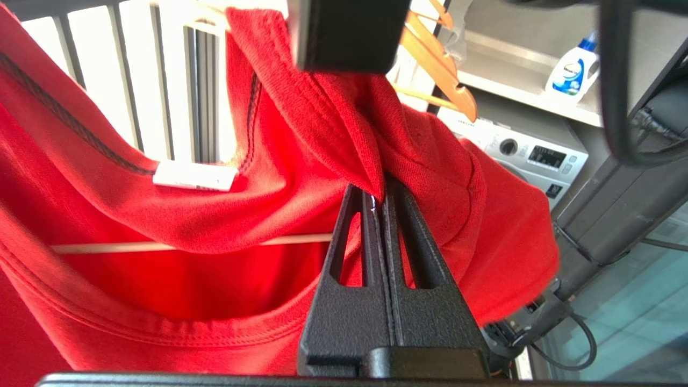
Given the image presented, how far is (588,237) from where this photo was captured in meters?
0.516

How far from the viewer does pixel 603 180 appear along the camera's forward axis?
20.27 inches

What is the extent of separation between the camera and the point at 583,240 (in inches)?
20.54

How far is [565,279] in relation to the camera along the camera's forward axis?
518 mm
